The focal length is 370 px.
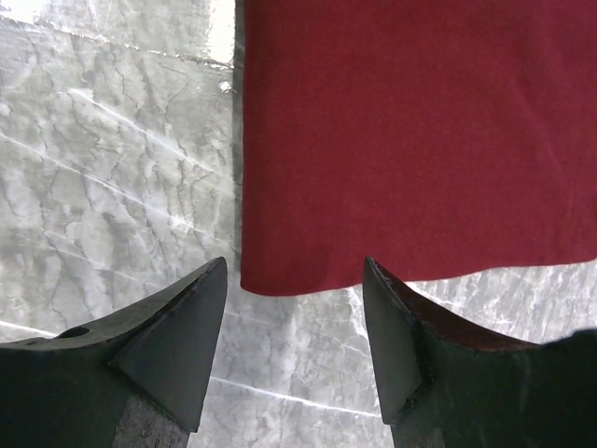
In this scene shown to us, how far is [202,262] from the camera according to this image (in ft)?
0.601

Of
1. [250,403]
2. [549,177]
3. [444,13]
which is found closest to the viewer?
[444,13]

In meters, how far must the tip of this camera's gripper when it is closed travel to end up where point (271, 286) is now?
0.052

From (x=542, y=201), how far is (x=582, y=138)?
0.158ft

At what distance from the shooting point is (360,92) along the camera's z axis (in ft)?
0.588

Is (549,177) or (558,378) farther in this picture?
(549,177)

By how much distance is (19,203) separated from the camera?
148 mm

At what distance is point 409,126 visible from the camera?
0.194 m

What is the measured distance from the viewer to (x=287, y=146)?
173 mm

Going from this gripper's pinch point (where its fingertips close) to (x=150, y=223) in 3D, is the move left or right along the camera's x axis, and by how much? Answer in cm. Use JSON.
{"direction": "left", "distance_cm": 6.6}

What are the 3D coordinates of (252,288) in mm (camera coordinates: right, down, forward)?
(-28, 35, 195)

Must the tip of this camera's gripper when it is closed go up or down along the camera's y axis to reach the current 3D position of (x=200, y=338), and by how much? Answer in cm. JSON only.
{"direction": "down", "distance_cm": 1.8}

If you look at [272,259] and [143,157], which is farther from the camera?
[272,259]

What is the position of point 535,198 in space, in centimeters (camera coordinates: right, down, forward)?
(15.4, -1.6, 24.3)

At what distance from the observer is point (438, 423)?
67mm

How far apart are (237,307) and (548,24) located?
0.234m

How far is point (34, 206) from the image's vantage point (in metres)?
0.150

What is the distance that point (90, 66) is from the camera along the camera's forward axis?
5.59 inches

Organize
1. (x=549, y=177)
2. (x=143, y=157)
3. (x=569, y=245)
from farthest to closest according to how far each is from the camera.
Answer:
1. (x=569, y=245)
2. (x=549, y=177)
3. (x=143, y=157)

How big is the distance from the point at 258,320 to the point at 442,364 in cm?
15.6

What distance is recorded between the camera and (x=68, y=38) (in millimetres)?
137

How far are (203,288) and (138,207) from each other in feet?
0.229

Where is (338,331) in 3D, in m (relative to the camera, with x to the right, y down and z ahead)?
(0.020, 0.068, 0.228)

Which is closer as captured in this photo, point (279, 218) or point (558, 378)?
point (558, 378)

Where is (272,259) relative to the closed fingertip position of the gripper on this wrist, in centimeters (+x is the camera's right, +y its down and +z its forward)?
(-1.2, 0.1, 4.1)

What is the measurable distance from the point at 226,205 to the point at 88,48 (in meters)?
0.084

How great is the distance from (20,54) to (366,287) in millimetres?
154
